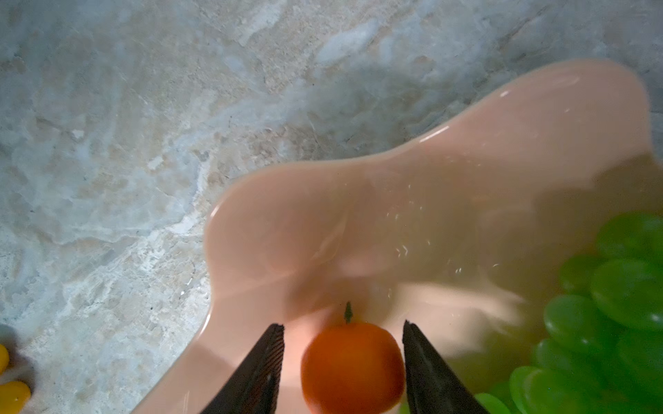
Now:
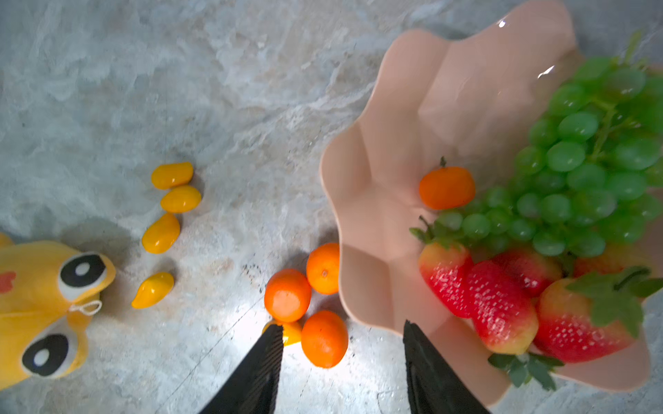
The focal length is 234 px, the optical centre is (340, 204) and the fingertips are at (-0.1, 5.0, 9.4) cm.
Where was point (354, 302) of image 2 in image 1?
out of view
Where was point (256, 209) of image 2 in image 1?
[116, 401]
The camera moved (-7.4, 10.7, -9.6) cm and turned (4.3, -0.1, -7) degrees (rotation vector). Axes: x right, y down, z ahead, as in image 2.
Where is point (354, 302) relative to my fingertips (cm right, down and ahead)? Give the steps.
Match in image 1: out of view, so can't triangulate
Estimated depth ≈ 16.3 cm
Right of the camera ≈ 1.0 cm
Down from the camera ≈ 6.5 cm
Offset = (right, down, depth) − fingertips = (1.0, 6.5, 16.3) − (-0.1, 5.0, 9.4) = (1.1, 1.5, 6.9) cm
Between the fingers? no
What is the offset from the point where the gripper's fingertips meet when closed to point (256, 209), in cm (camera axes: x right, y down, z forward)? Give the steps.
Match in image 1: (116, 401)
Lens distortion: small
Without the rotation = (116, 401) rotated by (-4.3, 0.1, 7) degrees = (77, 401)
Parallax in y = 401 − 209 = 192 px
Pixels from centre = 401 − 204 = 197 px
Depth = (focal length × move down − pixels from centre × move ahead) ÷ parallax = (234 × 10.7 − 197 × (-9.6)) ÷ 192 = (2503.8 − (-1891.2)) ÷ 192 = 4395 ÷ 192 = 22.9 cm
Right of the camera = (x − centre x) × depth ÷ focal length = (256 − 340) × 22.9 ÷ 234 = -8.2 cm
Down from the camera = (y − centre y) × depth ÷ focal length = (209 − 204) × 22.9 ÷ 234 = 0.5 cm
Offset = (right, down, depth) − fingertips = (-8.2, 0.5, 22.9) − (-0.1, 5.0, 9.4) = (-8.1, -4.5, 13.5) cm
Between the fingers? no
